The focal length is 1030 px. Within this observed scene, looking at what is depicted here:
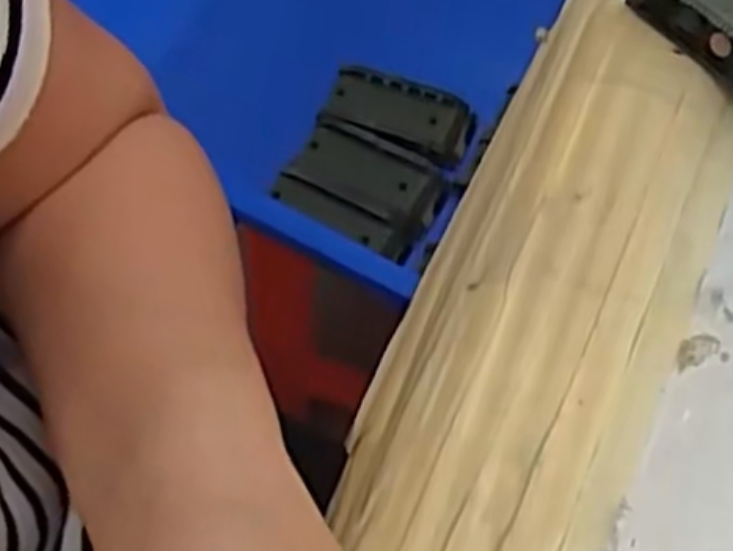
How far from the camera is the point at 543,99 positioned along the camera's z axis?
34.3cm

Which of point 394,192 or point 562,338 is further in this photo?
point 394,192

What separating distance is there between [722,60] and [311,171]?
37.0cm

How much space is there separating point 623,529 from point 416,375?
0.071 meters

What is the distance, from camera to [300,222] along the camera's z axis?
1.912 ft

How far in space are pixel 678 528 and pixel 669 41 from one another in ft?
0.519

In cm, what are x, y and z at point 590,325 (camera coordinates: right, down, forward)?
(6.4, 1.4, 29.0)

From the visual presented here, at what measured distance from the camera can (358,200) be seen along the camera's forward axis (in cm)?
64.7

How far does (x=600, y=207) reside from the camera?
0.306 meters

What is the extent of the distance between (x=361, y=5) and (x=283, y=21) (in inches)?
2.84

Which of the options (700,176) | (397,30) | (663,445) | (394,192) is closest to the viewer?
(663,445)

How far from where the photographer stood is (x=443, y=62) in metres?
0.874

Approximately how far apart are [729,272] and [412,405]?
103 millimetres

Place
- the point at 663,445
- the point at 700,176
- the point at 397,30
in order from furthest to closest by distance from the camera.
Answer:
the point at 397,30
the point at 700,176
the point at 663,445

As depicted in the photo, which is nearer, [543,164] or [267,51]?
[543,164]

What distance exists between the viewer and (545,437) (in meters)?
0.277

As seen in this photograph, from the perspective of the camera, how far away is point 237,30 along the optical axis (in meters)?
0.909

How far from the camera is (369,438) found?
0.293 metres

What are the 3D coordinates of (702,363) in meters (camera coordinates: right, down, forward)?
(0.096, 0.025, 0.290)

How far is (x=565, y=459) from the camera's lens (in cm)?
27.5

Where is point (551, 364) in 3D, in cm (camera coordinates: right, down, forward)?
(5.2, 2.5, 28.7)

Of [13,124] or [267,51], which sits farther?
[267,51]

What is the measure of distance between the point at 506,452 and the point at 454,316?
4.6 cm
